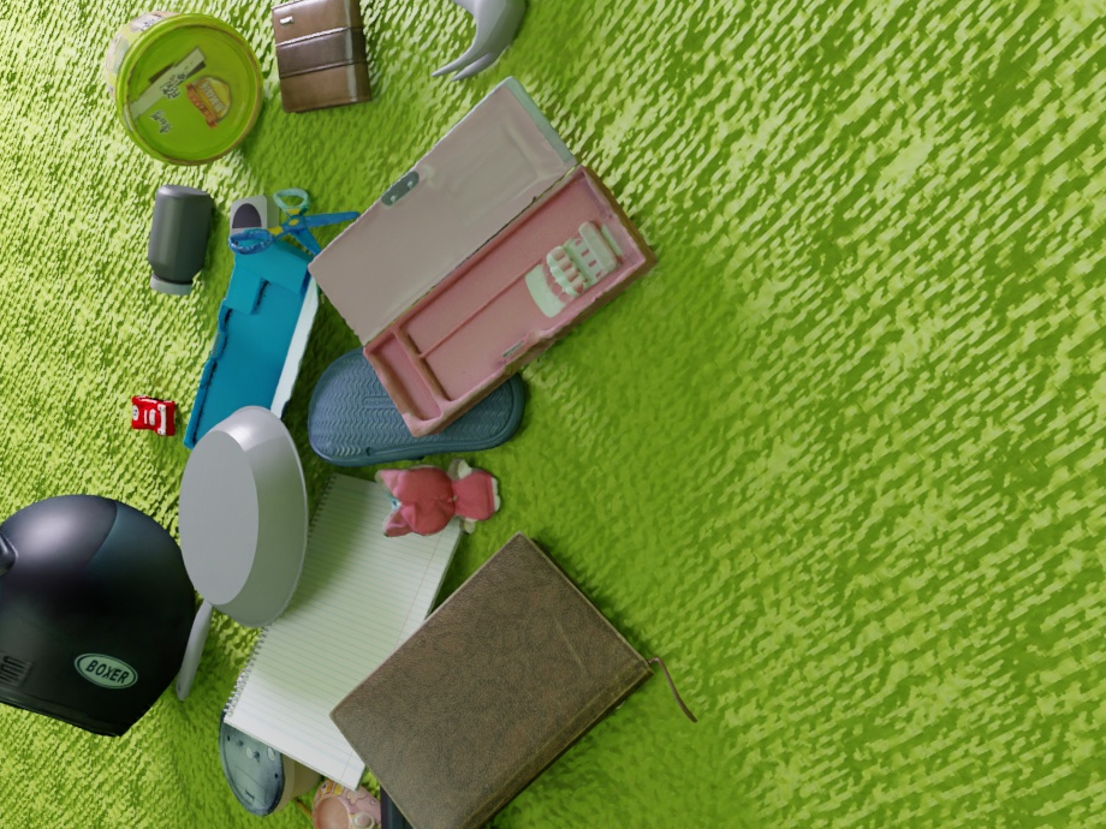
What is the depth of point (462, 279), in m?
0.822
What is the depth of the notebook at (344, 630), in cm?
95.9
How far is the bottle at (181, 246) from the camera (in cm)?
115.6
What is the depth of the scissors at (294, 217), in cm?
102.0
